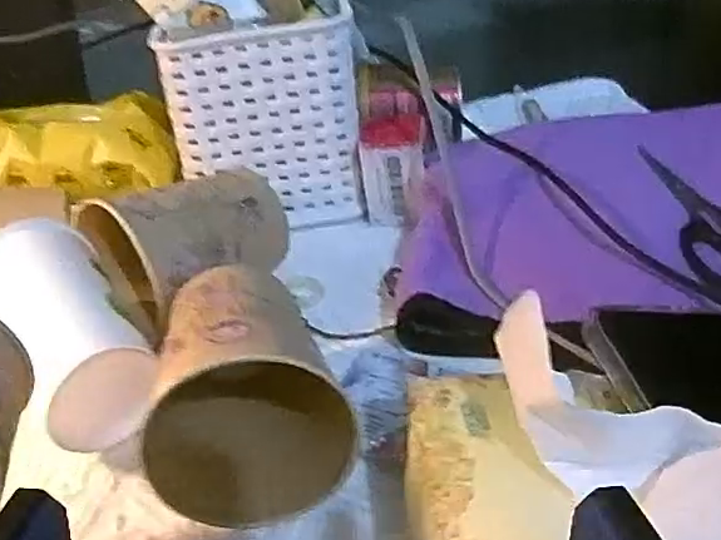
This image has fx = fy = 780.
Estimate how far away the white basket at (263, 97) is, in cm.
39.6
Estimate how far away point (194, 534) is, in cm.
26.2
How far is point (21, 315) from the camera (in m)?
0.285
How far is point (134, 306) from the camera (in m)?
0.305
